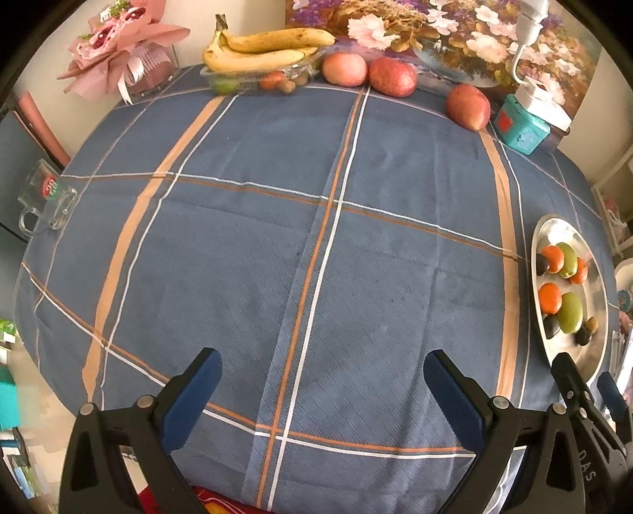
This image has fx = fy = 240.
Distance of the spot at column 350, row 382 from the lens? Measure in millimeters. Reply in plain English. Along the camera's viewing axis, the spot at column 350, row 382 is 178 mm out.
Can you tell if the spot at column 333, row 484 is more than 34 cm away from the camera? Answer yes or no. no
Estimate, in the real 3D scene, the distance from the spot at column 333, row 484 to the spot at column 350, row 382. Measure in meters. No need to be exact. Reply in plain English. Between the spot at column 333, row 484 and the spot at column 350, row 382, the distance is 0.09 m.
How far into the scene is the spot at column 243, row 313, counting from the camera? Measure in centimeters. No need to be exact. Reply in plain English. The spot at column 243, row 313 sits 19 cm from the camera.
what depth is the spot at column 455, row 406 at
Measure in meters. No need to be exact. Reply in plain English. The distance between the lens and the spot at column 455, row 406 is 0.07 m.
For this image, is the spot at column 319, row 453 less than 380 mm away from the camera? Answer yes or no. yes
